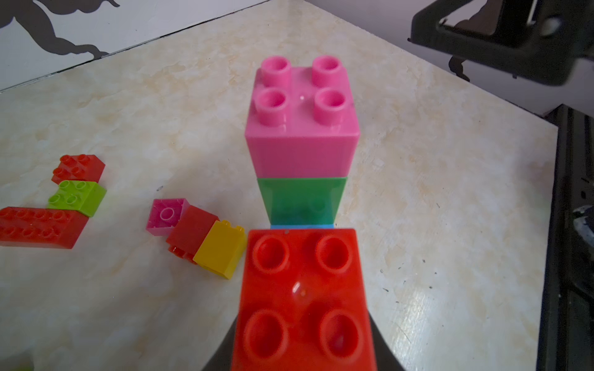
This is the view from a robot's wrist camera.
Prompt: Suppose the red brick at (302,288) and the pink-red-yellow strip at (195,241) were shifted, keeping their distances from the camera, so it looked straight through both. Which would be in front, the red brick at (302,288) or the pink-red-yellow strip at (195,241)?
Response: The red brick

Prompt: Nudging the pink-red-yellow strip at (195,241) so it sits further from the image's vertical centre line means moving it which way, right or left?
Response: Left

Prompt: Is it accurate to tell a viewer of this photo that the pink brick at (302,129) sits on the right side of the pink-red-yellow strip at (195,241)?
Response: Yes

